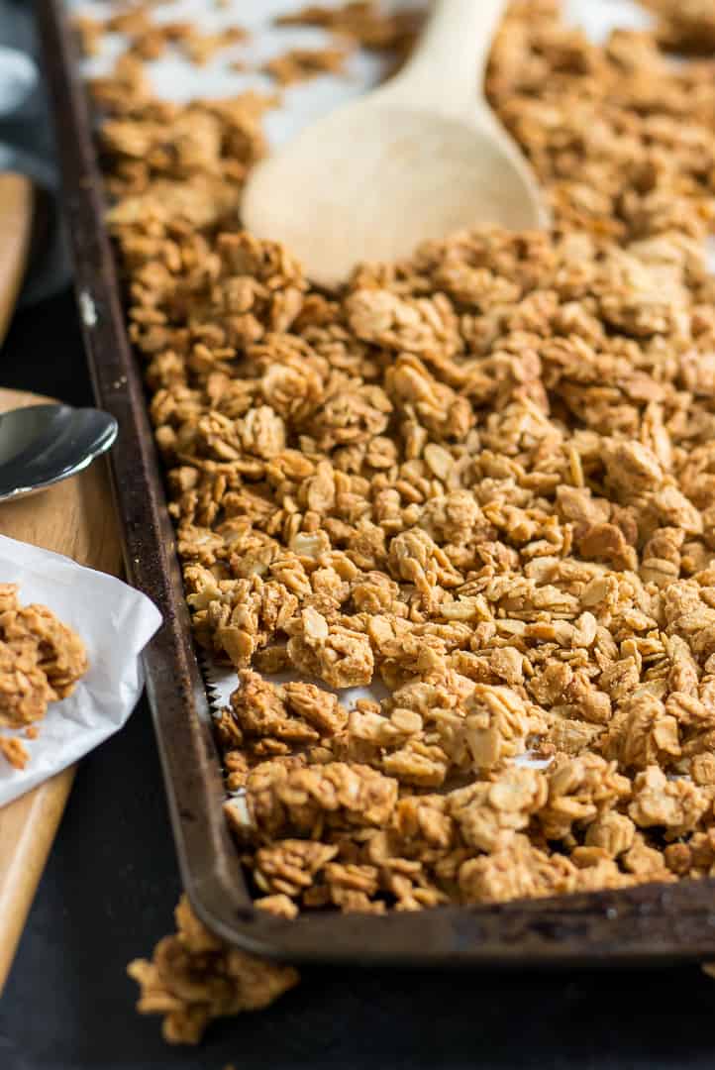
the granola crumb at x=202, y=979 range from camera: 0.43 m.
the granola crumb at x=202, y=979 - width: 0.04 m.
